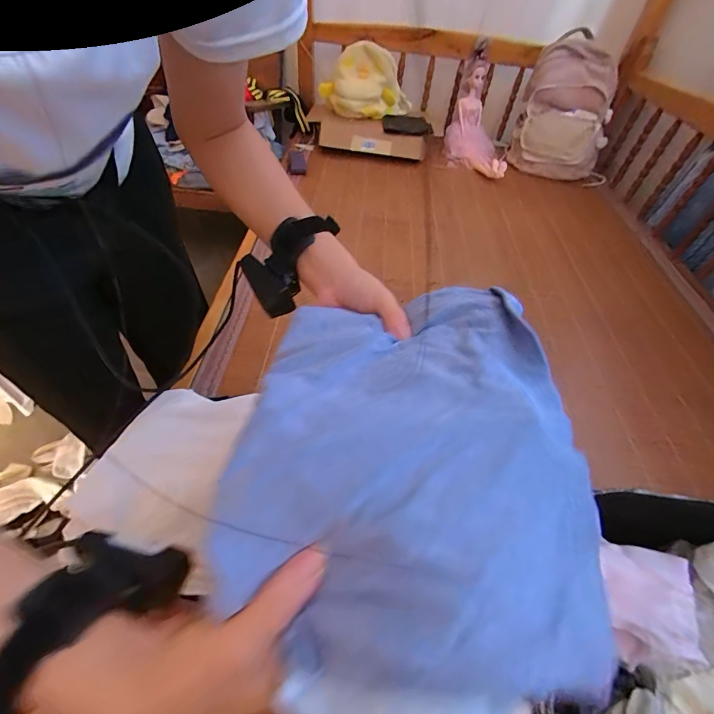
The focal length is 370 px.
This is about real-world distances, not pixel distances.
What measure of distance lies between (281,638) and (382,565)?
0.191ft

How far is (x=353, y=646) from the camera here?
16.0 centimetres

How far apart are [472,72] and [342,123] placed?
0.488 metres

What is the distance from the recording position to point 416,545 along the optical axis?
0.166 m

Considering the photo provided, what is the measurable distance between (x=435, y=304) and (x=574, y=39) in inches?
56.12

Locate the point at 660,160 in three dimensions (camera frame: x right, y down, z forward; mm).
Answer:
(906, -586, 1115)

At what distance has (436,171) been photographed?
136.9cm

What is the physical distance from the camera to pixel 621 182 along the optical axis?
49.63 inches

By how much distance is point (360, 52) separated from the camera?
1272 mm

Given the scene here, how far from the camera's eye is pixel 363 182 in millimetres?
1197

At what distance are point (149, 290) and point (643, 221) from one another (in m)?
1.391

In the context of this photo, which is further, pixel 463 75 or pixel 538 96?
pixel 463 75

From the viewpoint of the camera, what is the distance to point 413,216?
3.564 feet

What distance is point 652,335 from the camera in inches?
35.57

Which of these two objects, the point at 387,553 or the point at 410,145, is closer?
the point at 387,553

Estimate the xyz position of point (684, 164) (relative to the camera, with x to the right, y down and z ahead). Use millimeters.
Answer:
(903, -531, 1029)

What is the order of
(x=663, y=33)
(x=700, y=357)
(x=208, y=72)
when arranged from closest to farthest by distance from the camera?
(x=208, y=72)
(x=700, y=357)
(x=663, y=33)

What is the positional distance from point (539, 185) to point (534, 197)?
0.093 m

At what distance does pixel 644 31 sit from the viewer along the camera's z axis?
1.202 m

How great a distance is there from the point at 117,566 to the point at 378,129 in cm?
143.7

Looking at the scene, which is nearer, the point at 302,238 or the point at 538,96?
the point at 302,238

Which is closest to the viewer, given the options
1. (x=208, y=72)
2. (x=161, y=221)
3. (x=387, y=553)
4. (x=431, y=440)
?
(x=387, y=553)

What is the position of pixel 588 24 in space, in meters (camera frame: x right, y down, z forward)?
(0.708, -1.016, 1.140)
